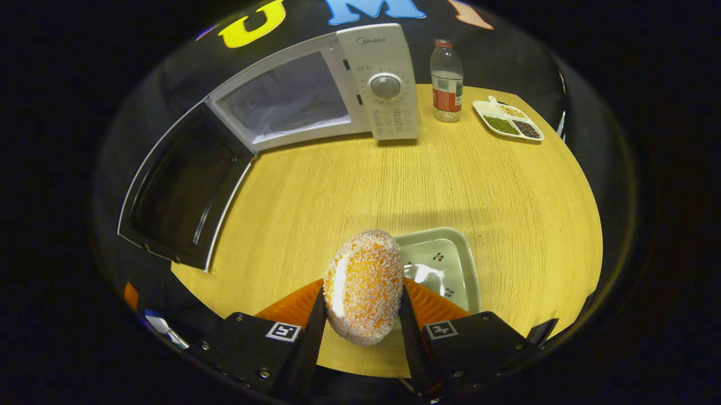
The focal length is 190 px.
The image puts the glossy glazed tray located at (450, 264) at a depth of 194 mm.
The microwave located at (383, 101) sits 230 mm from the camera.
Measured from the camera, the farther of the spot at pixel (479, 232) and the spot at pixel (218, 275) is the spot at pixel (218, 275).
